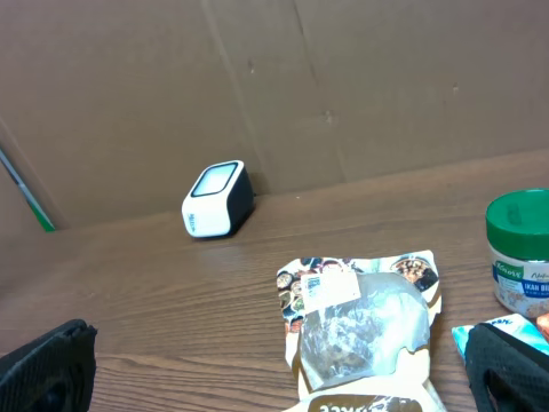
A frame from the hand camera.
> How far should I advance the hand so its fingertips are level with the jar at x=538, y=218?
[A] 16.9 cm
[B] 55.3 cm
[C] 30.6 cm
A
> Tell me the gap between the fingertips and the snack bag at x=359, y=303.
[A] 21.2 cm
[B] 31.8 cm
A
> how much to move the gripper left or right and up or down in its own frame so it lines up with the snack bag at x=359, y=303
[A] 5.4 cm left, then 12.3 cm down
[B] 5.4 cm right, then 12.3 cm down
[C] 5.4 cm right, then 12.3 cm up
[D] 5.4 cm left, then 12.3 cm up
B
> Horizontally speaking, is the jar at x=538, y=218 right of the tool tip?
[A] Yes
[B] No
A
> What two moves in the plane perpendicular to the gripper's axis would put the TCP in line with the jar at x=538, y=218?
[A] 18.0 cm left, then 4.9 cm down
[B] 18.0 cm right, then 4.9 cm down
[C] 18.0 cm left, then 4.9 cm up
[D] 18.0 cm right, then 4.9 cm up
B
